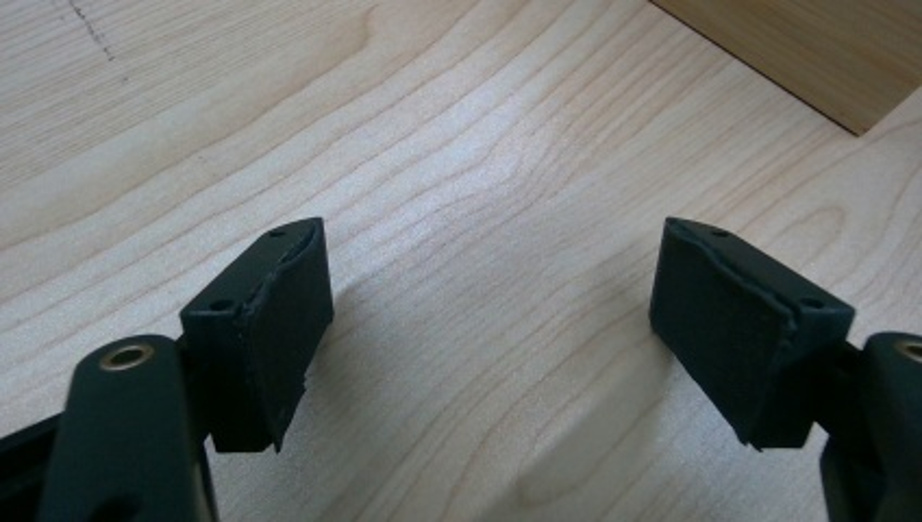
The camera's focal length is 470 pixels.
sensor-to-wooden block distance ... 5 in
